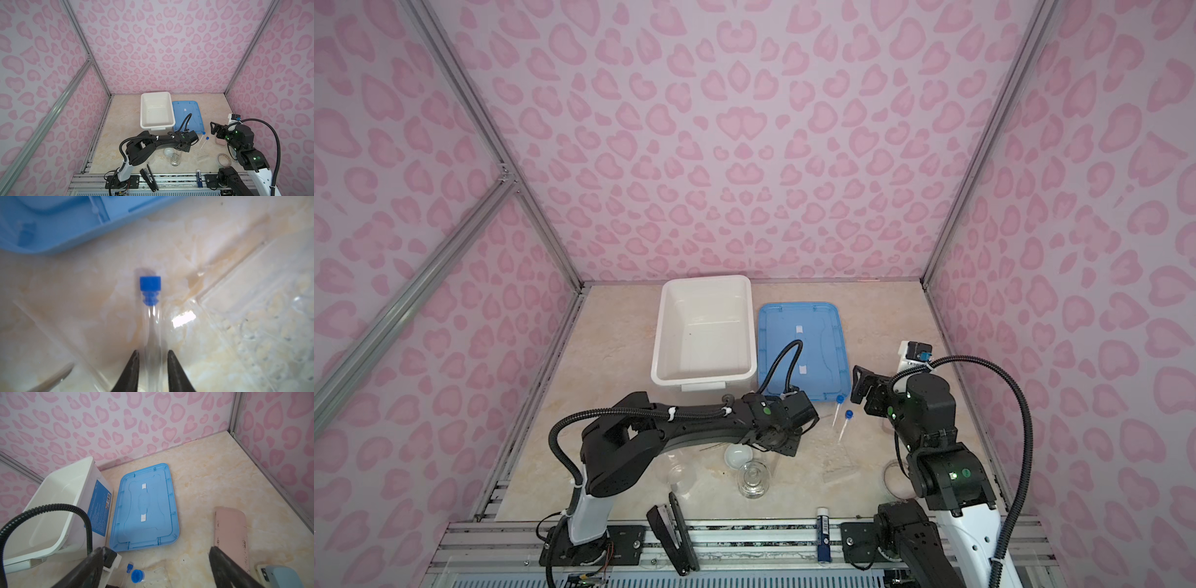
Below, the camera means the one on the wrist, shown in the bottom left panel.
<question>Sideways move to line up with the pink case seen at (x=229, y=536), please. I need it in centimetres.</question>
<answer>18.1cm right</answer>
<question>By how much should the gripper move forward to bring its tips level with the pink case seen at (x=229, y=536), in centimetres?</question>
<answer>about 12.8cm</answer>
